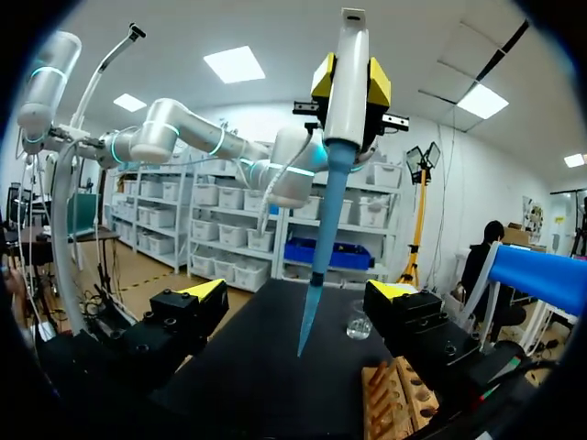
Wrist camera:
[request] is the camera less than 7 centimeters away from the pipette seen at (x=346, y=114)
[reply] no
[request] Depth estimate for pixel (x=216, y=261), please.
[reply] It's roughly 205.8 centimeters from the lens.
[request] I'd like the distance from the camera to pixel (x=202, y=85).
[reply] The depth is 209.7 centimeters.
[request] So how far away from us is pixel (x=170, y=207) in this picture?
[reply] It's about 265.5 centimeters away.
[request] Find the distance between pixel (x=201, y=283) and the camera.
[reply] About 204.4 centimeters.
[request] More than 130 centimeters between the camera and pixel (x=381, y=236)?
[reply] yes
